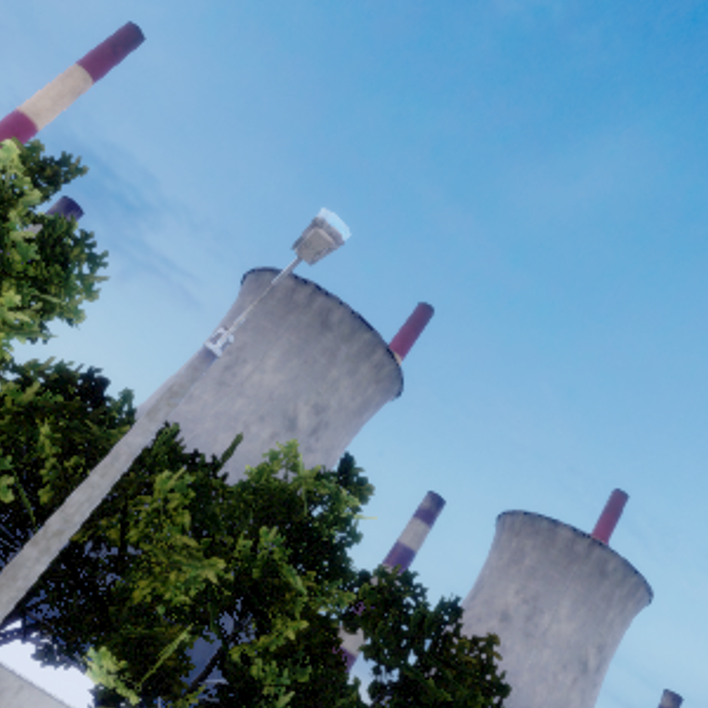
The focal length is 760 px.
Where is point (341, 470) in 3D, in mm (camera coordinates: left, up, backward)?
(209, -2734, -17431)

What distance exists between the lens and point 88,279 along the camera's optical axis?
16923mm

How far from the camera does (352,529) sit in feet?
54.4

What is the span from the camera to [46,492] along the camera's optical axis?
14.9 m

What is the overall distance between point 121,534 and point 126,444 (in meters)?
4.48

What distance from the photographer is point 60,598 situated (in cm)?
1575

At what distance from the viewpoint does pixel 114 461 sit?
10349 mm

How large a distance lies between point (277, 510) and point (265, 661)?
3.24m

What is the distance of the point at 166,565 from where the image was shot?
14.6 meters

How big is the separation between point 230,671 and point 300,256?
32.3 ft

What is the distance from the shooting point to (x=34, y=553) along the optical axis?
9754mm

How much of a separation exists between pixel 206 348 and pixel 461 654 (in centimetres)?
1094

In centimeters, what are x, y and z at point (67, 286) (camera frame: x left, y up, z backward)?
(541, 125, -1523)

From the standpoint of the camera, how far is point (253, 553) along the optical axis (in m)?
15.9

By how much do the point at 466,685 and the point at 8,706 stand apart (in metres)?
11.0

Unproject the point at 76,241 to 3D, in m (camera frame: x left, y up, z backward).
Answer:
(5.70, 2.30, -16.61)

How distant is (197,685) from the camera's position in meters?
15.7
